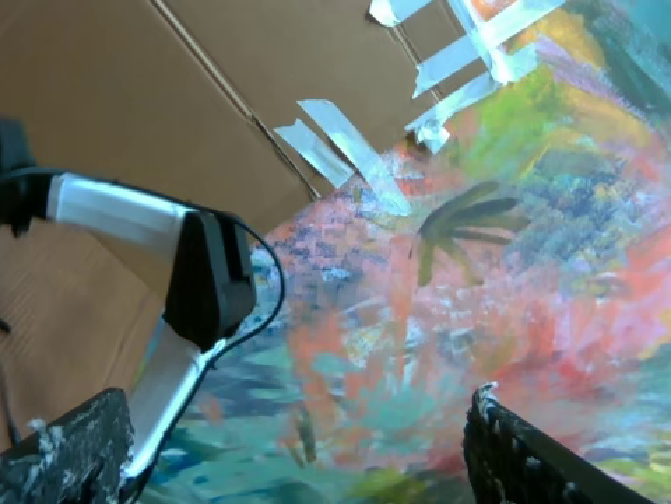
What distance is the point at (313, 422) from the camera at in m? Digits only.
1.29
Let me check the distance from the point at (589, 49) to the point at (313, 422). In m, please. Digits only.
1.09
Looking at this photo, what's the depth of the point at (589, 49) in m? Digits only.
0.87
